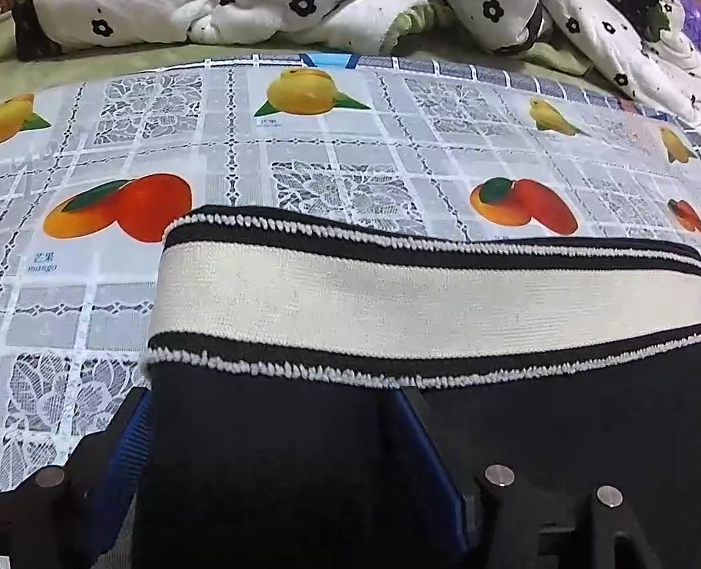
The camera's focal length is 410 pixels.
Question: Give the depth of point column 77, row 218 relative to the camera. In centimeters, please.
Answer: The depth is 18.2 cm.

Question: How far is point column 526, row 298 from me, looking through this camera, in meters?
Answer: 0.120 m.

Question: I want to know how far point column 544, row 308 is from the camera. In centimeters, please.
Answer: The depth is 12.1 cm.

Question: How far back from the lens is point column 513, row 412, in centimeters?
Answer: Its depth is about 11.3 cm.

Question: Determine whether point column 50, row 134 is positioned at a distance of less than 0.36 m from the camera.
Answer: yes

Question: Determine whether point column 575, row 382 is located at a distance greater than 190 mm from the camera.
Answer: no

